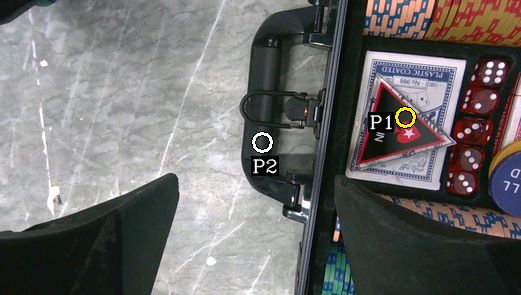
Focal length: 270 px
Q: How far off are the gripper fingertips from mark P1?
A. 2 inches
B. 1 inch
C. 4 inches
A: C
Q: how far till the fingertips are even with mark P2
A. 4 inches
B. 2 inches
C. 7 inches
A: B
